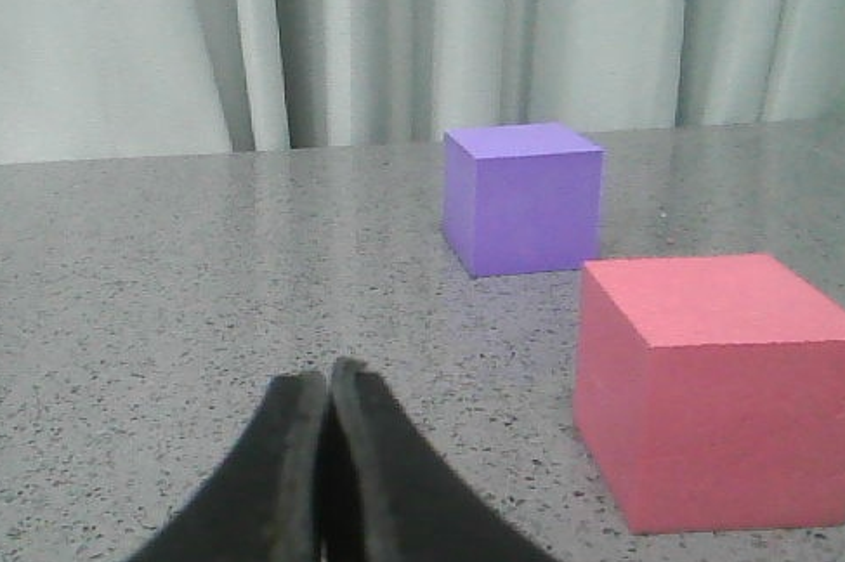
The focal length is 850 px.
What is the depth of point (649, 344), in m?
0.22
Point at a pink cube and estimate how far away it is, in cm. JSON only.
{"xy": [713, 389], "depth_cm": 22.3}
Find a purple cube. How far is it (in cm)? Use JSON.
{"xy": [523, 196], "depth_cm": 39.9}
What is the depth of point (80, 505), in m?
0.26
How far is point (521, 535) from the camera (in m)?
0.08
